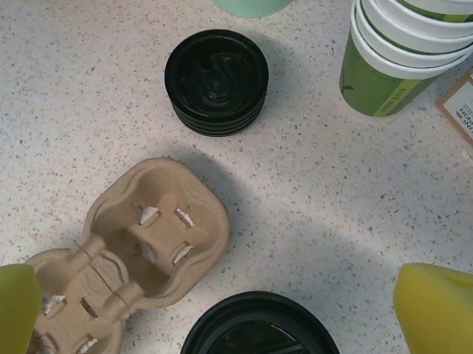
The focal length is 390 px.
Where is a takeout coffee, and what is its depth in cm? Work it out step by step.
Pixel: (260, 337)
Edge pixels: (190, 331), (328, 331)
Apparent size = 328 - 190 = 138 px
Real size ≈ 7.4 cm
Depth = focal length · real size / apparent size = 390 · 7.4 / 138 = 20.9 cm
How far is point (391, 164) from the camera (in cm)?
34.6
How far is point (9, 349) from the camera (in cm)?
8.2
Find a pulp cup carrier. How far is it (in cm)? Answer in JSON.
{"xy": [154, 230], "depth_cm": 34.2}
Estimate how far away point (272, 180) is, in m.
0.351
